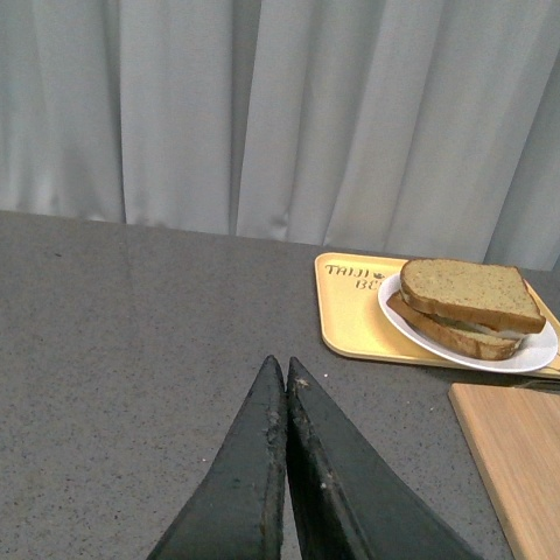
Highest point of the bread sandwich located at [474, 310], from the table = 78 mm
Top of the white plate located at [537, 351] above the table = 30 mm
